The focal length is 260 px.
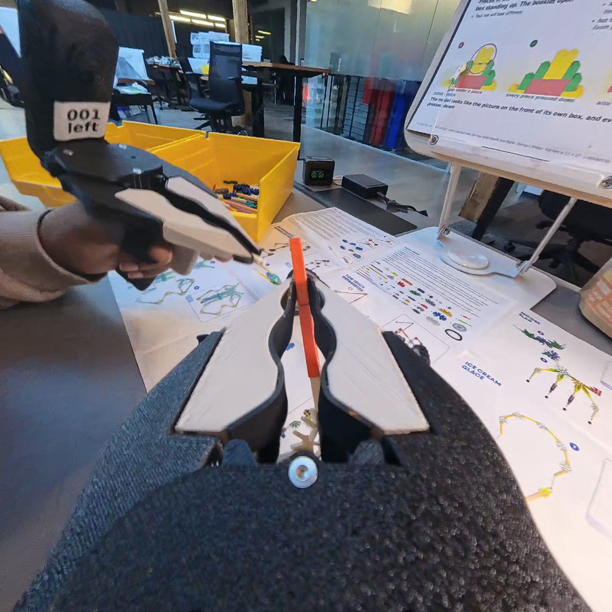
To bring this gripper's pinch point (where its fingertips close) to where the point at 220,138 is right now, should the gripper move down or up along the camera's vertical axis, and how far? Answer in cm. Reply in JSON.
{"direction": "up", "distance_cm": 36.2}

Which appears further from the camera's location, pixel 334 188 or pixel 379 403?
pixel 334 188

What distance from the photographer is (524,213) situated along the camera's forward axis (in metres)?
2.577

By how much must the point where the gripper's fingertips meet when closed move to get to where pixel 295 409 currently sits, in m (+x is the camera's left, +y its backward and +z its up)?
(0.009, -0.071, -0.104)

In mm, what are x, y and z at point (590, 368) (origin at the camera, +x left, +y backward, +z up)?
(-307, -277, -67)

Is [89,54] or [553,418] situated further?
[553,418]

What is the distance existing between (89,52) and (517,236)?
2.796m

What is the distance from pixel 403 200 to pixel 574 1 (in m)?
2.574

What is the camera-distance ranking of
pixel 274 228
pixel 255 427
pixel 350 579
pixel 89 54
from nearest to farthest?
1. pixel 350 579
2. pixel 255 427
3. pixel 89 54
4. pixel 274 228

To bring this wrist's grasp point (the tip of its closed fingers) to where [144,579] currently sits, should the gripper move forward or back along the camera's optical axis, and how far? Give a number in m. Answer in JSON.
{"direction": "back", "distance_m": 0.114}

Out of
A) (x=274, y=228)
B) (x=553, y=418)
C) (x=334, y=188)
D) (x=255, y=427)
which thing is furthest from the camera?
(x=334, y=188)

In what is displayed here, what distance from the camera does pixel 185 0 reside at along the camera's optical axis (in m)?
4.966

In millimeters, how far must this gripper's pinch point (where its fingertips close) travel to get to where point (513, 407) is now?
236

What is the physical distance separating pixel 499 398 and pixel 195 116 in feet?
19.907

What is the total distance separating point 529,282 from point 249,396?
48.5 centimetres

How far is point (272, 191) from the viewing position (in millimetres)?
422

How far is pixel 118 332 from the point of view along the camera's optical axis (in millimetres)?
271

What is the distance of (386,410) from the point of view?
0.222 feet

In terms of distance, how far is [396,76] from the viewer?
12.654ft

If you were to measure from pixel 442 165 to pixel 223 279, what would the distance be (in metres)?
4.643

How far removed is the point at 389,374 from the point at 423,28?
5099 mm

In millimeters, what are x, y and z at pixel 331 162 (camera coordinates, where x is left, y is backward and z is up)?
(-63, -646, 361)

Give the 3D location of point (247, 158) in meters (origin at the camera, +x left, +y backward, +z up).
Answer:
(0.136, -0.595, 0.342)

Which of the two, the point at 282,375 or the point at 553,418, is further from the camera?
the point at 553,418

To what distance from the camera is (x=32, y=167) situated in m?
0.450

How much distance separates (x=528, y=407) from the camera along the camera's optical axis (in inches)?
9.37

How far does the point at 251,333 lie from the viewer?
0.094 metres
